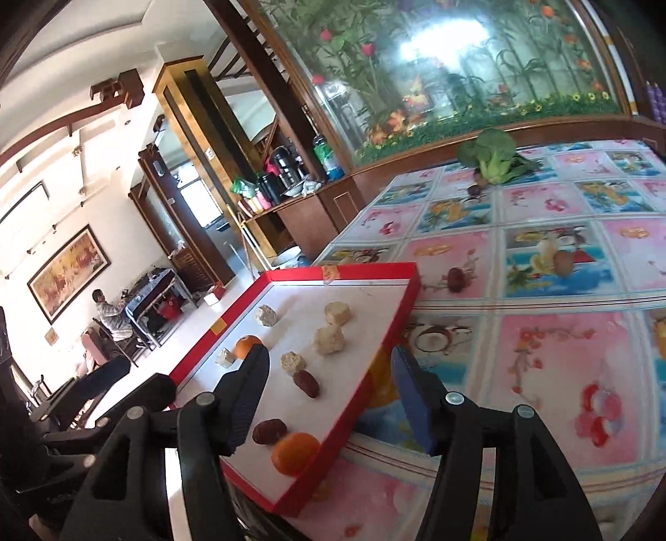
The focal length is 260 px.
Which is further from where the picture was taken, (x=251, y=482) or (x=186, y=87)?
(x=186, y=87)

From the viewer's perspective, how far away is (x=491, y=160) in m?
0.346

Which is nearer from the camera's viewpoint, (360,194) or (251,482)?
(251,482)

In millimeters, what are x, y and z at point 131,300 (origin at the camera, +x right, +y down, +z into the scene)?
(-2667, 262, 2691)

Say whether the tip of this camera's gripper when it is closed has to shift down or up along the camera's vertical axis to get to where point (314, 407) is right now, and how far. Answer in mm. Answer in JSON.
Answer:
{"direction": "down", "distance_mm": 63}

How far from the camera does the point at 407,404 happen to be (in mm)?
84

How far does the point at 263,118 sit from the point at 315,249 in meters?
4.651

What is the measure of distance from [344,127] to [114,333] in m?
3.594

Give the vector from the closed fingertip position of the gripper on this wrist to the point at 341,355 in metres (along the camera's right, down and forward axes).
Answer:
(0.009, 0.030, 0.094)

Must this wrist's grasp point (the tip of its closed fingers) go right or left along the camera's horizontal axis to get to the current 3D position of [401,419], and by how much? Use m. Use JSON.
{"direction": "right", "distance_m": 0.048}

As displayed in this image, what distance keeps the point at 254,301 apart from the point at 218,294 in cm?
306.8

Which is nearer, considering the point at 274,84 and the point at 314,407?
the point at 314,407

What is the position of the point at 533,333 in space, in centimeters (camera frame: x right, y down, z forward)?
(15.1, 3.9, 14.3)

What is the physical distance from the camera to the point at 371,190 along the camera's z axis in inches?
56.26

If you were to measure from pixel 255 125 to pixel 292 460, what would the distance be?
241.82 inches

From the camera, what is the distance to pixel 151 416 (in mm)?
63

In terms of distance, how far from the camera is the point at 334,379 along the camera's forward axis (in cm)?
20.4

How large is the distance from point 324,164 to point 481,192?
121.2 centimetres

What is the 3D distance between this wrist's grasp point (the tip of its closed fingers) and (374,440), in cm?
7.9

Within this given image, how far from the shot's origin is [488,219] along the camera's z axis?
0.969ft

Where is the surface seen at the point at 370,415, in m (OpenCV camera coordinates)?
(0.029, 0.097, 0.166)

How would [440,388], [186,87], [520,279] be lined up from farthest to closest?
1. [186,87]
2. [520,279]
3. [440,388]

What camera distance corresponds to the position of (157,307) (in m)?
3.391

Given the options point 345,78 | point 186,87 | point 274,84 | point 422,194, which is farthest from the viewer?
point 186,87

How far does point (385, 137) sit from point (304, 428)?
142.0cm

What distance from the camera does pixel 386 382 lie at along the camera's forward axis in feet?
0.607

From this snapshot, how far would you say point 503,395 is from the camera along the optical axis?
0.124 meters
